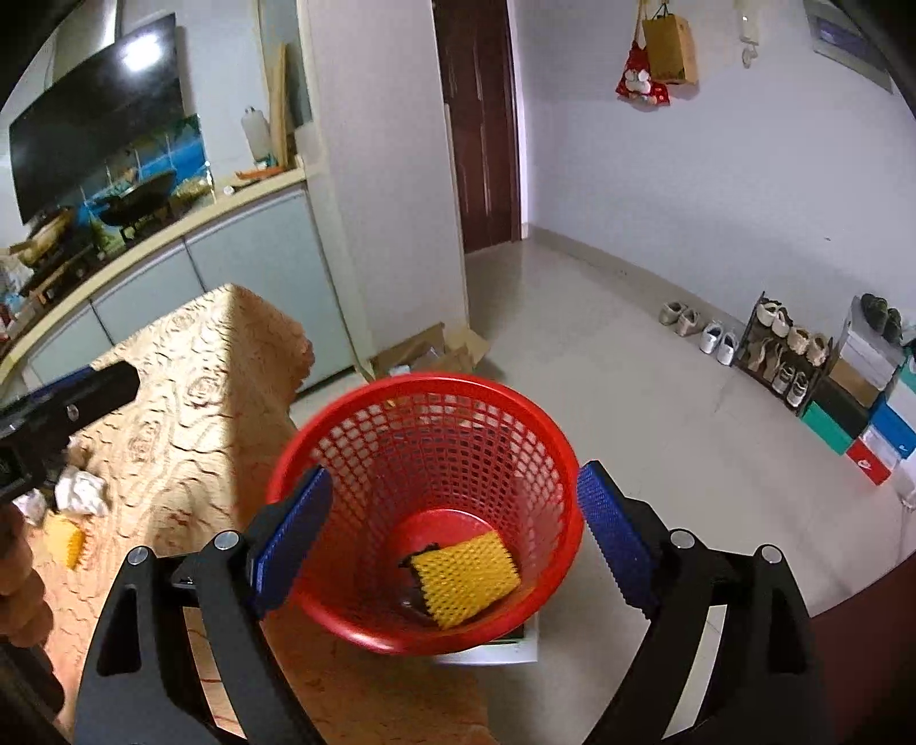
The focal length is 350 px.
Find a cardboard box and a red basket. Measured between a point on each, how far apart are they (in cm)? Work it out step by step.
Cardboard box: at (427, 350), depth ≈ 102.0 cm
Red basket: at (440, 459), depth ≈ 32.8 cm
Offset in the image plane ≈ 16.7 cm
Depth offset = 102.0 - 32.8 = 69.2 cm
Distance = √(offset in the image plane² + depth offset²) = √(16.7² + 69.2²) = 71.2 cm
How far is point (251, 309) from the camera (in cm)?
50.7
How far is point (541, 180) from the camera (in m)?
1.840
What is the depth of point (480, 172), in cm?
175.8
